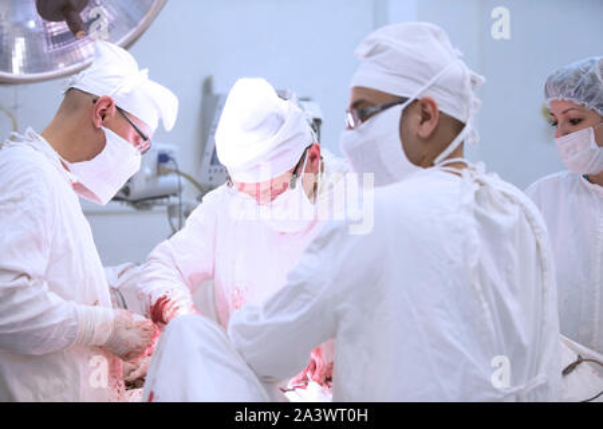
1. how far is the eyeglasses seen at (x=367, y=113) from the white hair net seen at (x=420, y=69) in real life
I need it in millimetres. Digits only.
118
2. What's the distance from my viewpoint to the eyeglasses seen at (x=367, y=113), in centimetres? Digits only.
170.4
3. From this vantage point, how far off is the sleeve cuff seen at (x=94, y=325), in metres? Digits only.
1.916
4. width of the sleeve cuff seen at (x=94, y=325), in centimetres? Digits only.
7.9
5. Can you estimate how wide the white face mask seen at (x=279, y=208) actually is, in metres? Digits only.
0.182
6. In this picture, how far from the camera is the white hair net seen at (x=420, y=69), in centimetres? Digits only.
166.3
